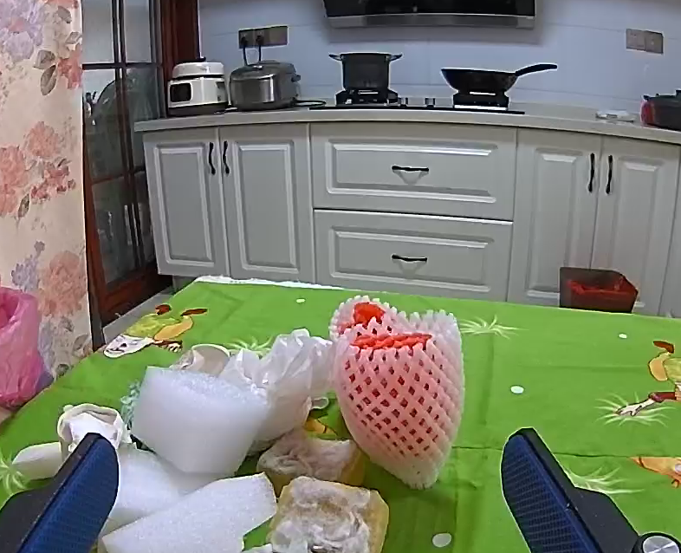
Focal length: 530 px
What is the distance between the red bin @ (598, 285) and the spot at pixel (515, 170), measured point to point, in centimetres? 48.0 centimetres
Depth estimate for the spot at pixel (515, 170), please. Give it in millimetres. 1727 millimetres
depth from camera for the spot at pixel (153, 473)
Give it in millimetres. 297 millimetres
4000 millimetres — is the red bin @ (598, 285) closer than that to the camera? Yes
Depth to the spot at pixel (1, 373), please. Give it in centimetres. 40.8 centimetres
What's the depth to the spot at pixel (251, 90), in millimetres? 2138 millimetres
